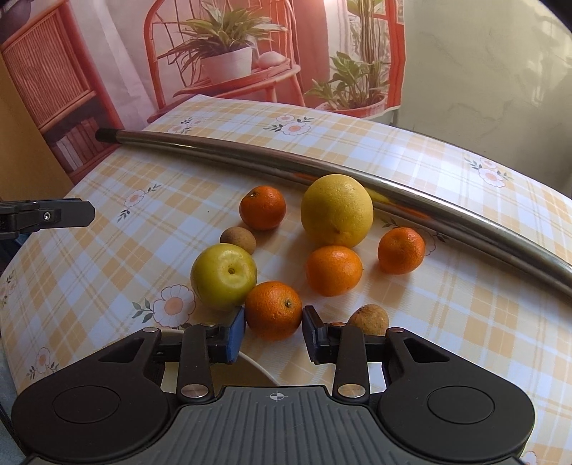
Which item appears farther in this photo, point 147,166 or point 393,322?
point 147,166

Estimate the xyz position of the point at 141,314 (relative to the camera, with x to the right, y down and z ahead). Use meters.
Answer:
(-0.112, 0.055, 0.203)

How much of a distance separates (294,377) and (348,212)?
11.4cm

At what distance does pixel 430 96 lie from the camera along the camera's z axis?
894 mm

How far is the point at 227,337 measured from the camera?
0.317 feet

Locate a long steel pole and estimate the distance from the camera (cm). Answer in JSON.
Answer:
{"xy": [250, 157], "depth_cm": 27.2}

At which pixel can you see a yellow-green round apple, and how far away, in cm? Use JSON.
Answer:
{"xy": [223, 275], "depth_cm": 16.6}

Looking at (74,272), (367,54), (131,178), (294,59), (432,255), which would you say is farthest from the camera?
(367,54)

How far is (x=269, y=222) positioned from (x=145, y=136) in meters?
0.298

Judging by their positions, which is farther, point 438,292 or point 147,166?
point 147,166

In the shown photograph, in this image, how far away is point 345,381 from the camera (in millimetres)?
62

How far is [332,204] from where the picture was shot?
0.176 metres

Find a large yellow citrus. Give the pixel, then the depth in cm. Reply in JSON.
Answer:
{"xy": [336, 210], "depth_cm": 17.5}

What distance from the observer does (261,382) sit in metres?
0.131

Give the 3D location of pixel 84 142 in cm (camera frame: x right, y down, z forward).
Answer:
(-48.4, -27.7, 51.8)

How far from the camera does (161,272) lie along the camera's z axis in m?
0.227

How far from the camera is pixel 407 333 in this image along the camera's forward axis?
83 mm

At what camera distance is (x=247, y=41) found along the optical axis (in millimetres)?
543

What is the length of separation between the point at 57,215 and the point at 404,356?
0.199 meters

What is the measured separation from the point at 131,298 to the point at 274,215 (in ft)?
0.488
